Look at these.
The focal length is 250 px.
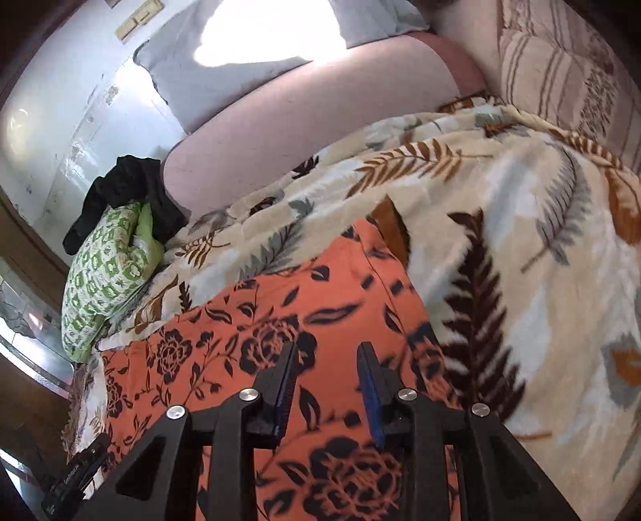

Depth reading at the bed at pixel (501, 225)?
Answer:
0.182 m
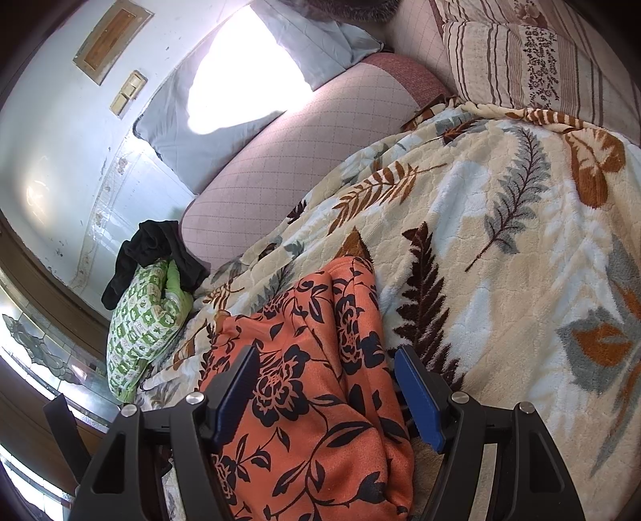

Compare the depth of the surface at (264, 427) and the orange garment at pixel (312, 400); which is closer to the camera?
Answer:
the orange garment at pixel (312, 400)
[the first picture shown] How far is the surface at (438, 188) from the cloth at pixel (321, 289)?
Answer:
0.170 m
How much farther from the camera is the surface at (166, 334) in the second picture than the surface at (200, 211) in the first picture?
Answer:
0.067 m
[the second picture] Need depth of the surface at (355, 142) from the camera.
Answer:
0.408 m
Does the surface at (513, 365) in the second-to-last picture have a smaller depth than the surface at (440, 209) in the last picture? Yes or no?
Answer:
yes
